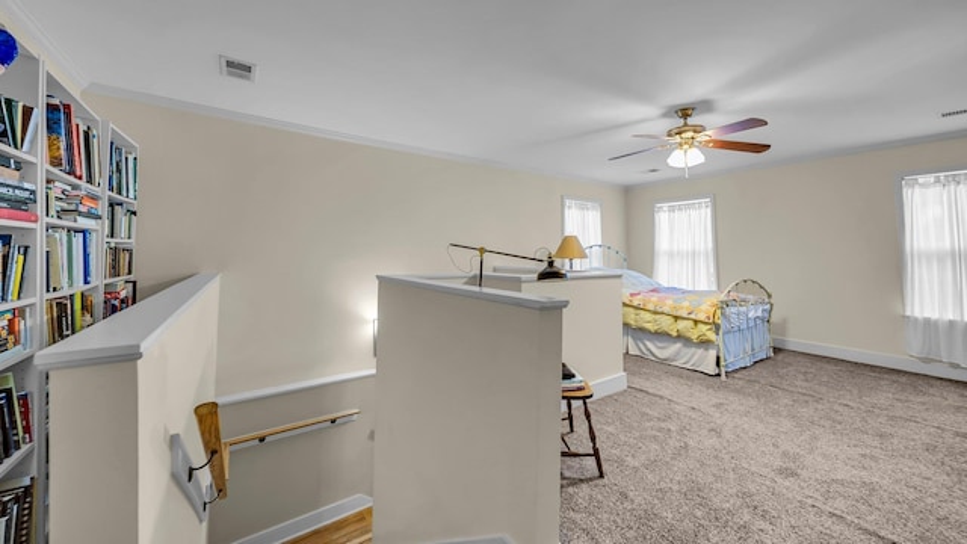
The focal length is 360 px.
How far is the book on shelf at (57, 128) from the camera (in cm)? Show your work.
Edge pixels: (54, 96), (58, 168)
Physical span: about 30.8 cm
Apparent span = sqrt((58 - 54)^2 + (168 - 96)^2) = 72 px
Depth = focal length * physical span / apparent span = 360 * 30.8 / 72 = 154.0 cm
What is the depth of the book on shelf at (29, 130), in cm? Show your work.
Edge pixels: (37, 109), (24, 152)
Physical span: about 16.5 cm
Apparent span = sqrt((37 - 24)^2 + (152 - 109)^2) = 45 px
Depth = focal length * physical span / apparent span = 360 * 16.5 / 45 = 132.0 cm
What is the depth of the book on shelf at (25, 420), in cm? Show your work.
Edge pixels: (22, 391), (29, 442)
Physical span: about 18.5 cm
Apparent span = sqrt((29 - 22)^2 + (442 - 391)^2) = 51 px
Depth = focal length * physical span / apparent span = 360 * 18.5 / 51 = 130.6 cm
